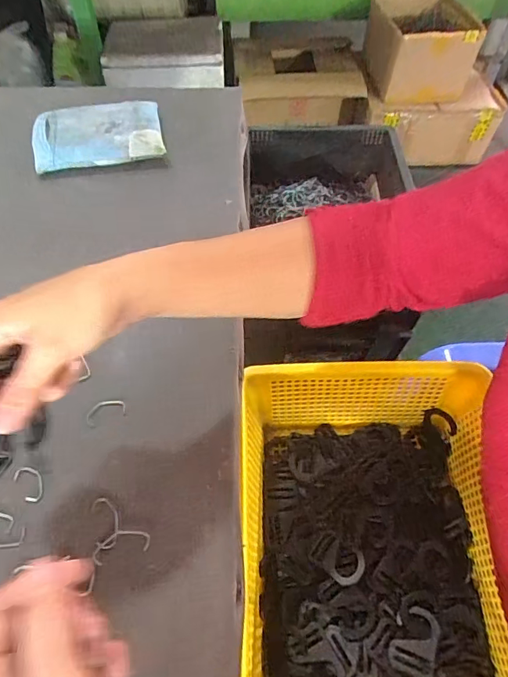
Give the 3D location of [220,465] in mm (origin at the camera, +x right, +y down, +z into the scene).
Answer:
(-27, 100, 366)

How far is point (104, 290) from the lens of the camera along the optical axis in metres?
0.28

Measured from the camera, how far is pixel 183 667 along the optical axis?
11.57 inches

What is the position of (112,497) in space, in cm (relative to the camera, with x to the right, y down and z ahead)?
(-10.8, 12.1, 35.0)

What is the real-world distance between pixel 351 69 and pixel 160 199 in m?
1.42

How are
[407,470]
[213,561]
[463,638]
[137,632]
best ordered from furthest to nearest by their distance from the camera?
[407,470] > [463,638] > [213,561] > [137,632]

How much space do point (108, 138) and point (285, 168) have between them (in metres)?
0.32

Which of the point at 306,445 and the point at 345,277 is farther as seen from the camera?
the point at 306,445

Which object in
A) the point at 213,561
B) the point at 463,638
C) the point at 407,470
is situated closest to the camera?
the point at 213,561

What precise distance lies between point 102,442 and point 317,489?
218mm

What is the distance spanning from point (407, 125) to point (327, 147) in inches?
41.27

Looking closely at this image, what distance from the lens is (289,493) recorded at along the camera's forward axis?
46.5 cm

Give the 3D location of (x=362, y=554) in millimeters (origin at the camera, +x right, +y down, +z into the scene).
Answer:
(98, 196, 426)

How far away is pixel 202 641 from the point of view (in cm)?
30.3

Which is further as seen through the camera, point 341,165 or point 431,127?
point 431,127

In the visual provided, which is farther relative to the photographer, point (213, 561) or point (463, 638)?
point (463, 638)

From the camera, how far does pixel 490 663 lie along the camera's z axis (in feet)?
1.28

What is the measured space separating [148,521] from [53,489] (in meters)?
0.08

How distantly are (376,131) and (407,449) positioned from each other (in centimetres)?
55.6

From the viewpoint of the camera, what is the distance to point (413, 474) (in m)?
0.47

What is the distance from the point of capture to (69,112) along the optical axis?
0.59 m

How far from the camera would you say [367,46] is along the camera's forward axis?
1.66m

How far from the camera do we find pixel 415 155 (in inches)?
66.75
